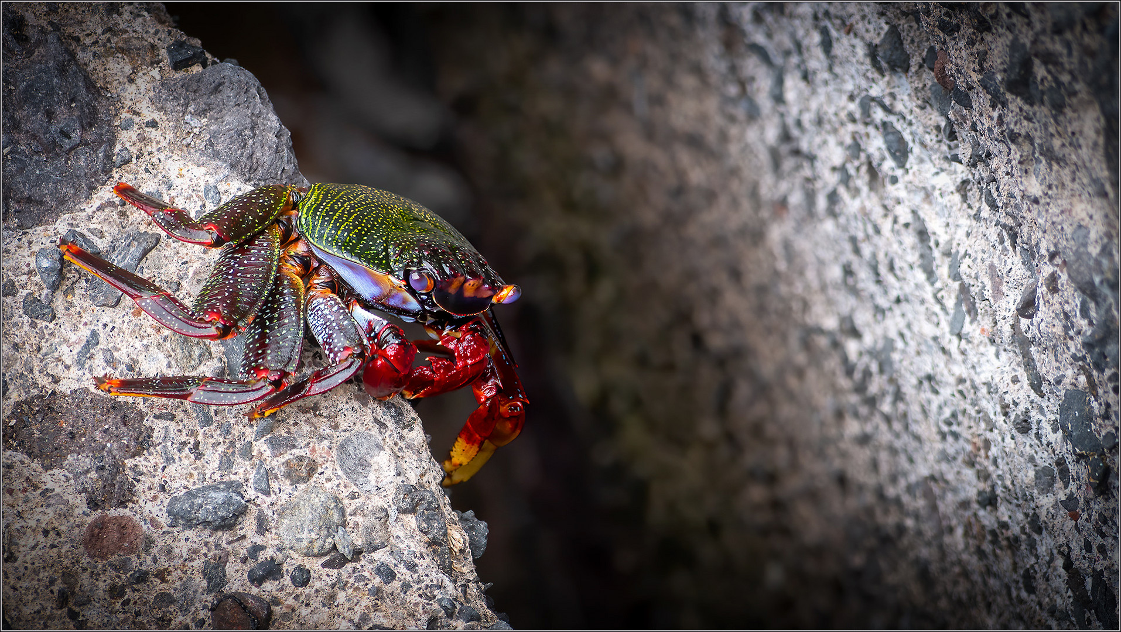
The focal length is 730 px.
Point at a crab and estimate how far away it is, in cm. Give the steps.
Pixel: (334, 304)
Edge pixels: (62, 240), (509, 351)
Size in pixels = sqrt((509 - 62)^2 + (351 - 240)^2) = 461 px
True size ≈ 12.7 cm
Depth = focal length * true size / size in pixels = 730 * 12.7 / 461 = 20.1 cm
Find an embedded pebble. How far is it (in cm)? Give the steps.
Pixel: (208, 505)
Edge pixels: (167, 513), (245, 499)
Size in pixels = sqrt((245 - 167)^2 + (513 - 499)^2) = 79 px
True size ≈ 2.1 cm
Depth = focal length * true size / size in pixels = 730 * 2.1 / 79 = 19.4 cm
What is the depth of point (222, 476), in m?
0.194
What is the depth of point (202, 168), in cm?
21.7
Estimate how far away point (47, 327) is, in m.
0.198
